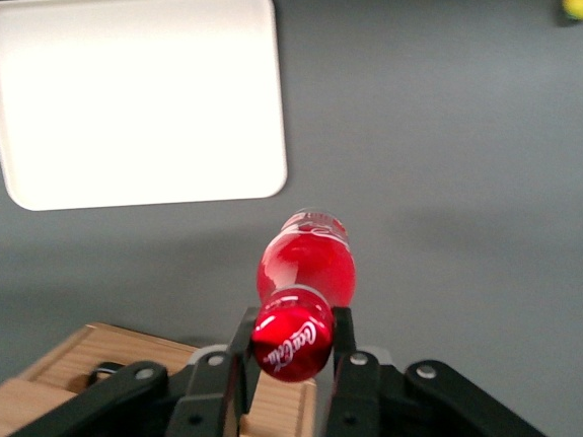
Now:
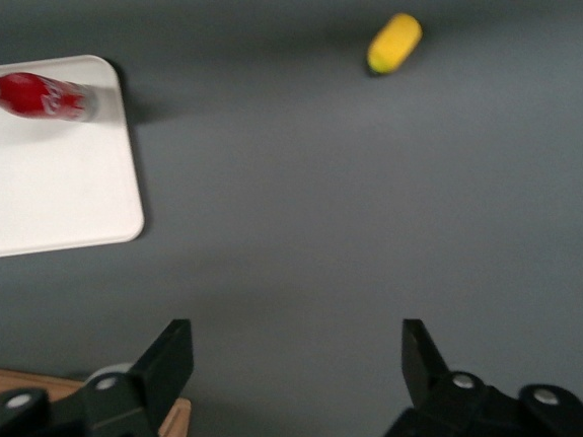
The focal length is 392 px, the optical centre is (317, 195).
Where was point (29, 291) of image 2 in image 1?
[154, 245]
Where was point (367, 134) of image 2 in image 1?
[547, 91]
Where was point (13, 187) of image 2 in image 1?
[146, 128]
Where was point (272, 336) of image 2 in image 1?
[412, 312]
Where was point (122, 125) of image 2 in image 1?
[273, 64]
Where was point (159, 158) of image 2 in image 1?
[310, 105]
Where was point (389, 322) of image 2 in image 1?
[544, 307]
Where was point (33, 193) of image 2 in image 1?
[167, 136]
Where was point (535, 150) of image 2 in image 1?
out of view
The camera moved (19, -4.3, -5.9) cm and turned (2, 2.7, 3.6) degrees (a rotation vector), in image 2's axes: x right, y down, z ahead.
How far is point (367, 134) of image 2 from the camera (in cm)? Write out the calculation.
In image 1: (547, 91)
Lens distortion: small
Without the rotation = (547, 91) rotated by (-2, -2.7, -3.6) degrees = (515, 95)
Disparity in x = 515 − 367 = 148 px
Pixels from centre = 515 − 317 = 198 px
Depth = (focal length × move right − pixels from centre × move ahead) / disparity = (392 × 19 − 198 × (-5.9)) / 148 = (7448 − (-1168.2)) / 148 = 8616.2 / 148 = 58.2 cm
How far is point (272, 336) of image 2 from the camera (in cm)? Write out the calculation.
In image 1: (412, 312)
Lens distortion: small
Without the rotation = (412, 312) rotated by (-2, -2.7, -3.6) degrees = (401, 320)
Disparity in x = 401 − 272 = 129 px
Pixels from centre = 401 − 317 = 84 px
Depth = (focal length × move right − pixels from centre × move ahead) / disparity = (392 × 19 − 84 × (-5.9)) / 129 = (7448 − (-495.6)) / 129 = 7943.6 / 129 = 61.6 cm
